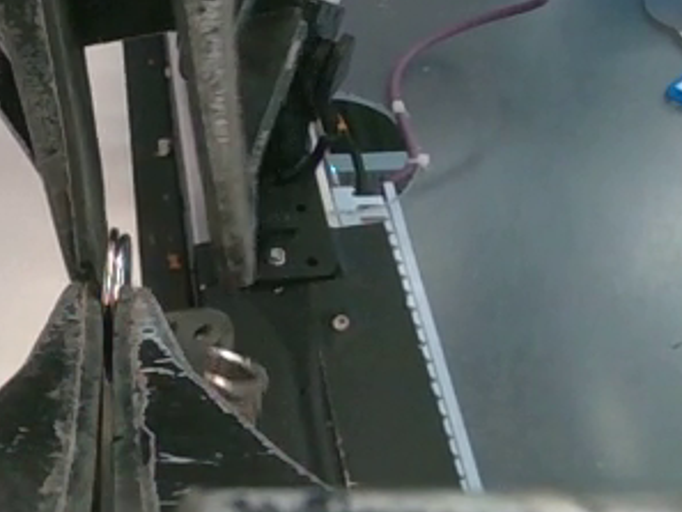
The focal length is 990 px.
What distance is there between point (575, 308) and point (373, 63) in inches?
8.69

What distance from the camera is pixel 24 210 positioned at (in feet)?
1.932

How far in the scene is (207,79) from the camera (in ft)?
0.492

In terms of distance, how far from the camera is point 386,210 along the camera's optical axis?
628mm

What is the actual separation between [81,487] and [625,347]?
1.806 feet

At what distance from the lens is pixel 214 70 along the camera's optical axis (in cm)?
15.0

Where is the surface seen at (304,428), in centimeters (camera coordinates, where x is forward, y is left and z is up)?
(53.4, 2.2, -9.0)

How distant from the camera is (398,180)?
0.644m

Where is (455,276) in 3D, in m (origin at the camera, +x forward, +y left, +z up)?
(0.608, -0.063, -0.011)

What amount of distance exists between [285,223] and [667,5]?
0.364 m

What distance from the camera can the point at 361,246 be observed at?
60.9 centimetres

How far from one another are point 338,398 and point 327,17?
0.202 meters

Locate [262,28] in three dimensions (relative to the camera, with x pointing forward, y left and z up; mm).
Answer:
(199, 16, 46)

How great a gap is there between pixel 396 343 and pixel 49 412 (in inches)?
19.07

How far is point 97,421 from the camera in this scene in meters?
0.093

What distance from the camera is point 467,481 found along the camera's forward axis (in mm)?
533

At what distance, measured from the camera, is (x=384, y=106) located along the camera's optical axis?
681 millimetres
